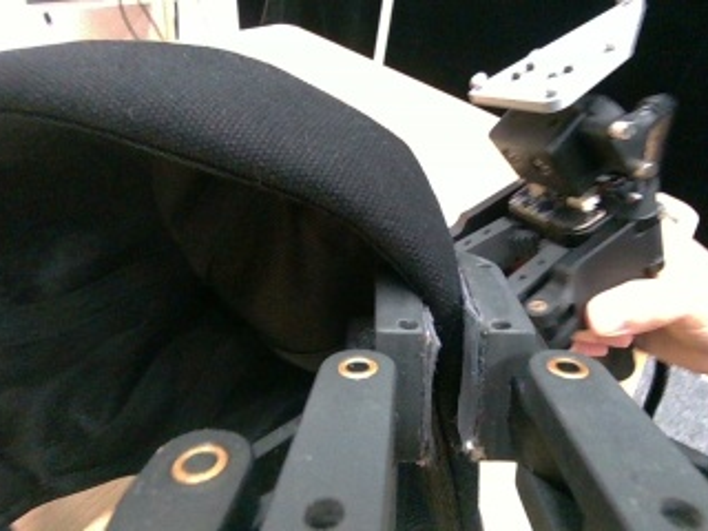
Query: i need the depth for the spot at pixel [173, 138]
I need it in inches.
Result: 2.8
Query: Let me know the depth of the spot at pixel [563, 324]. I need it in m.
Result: 0.167
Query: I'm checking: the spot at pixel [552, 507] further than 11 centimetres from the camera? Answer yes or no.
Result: no
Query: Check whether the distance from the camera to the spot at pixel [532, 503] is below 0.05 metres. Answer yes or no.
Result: no
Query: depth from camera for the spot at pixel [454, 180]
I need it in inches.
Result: 17.5
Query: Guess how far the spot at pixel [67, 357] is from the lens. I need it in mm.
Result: 186
